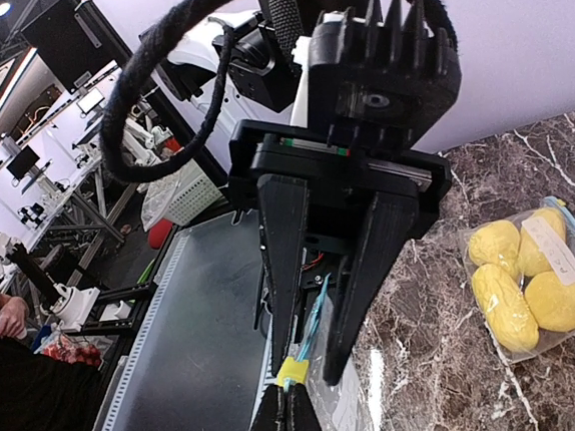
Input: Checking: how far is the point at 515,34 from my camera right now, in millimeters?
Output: about 466 millimeters
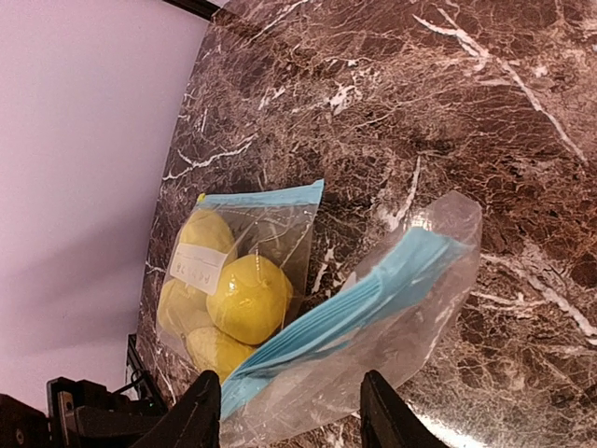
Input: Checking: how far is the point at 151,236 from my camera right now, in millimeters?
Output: about 552 millimeters
